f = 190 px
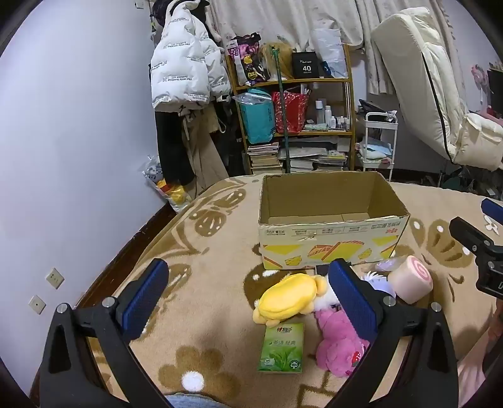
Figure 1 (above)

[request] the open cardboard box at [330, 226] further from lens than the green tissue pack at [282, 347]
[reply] yes
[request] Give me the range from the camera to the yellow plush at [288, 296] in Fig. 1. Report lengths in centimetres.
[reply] 22.7 cm
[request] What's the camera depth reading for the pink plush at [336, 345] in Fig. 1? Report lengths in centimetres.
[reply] 17.4 cm
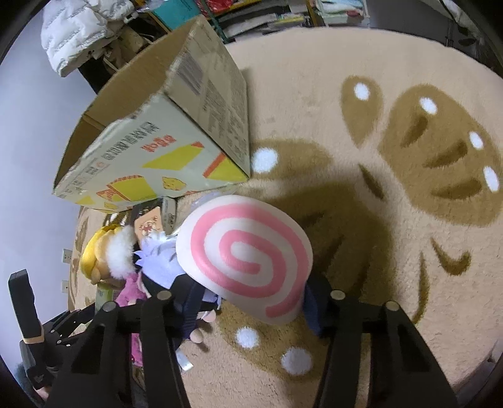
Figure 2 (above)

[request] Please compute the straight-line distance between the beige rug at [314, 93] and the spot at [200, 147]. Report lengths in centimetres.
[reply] 13.9 cm
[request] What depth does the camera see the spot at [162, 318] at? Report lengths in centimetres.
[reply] 6.1 cm
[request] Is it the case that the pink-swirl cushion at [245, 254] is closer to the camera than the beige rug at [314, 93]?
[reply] yes
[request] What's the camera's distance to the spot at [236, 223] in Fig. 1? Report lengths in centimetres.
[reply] 46.2 cm
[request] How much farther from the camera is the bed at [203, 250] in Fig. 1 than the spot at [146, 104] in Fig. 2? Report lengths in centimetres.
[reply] 32.9 cm
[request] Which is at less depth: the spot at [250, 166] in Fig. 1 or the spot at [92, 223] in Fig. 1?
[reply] the spot at [92, 223] in Fig. 1
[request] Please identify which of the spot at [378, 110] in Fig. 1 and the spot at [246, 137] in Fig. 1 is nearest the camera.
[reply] the spot at [378, 110] in Fig. 1
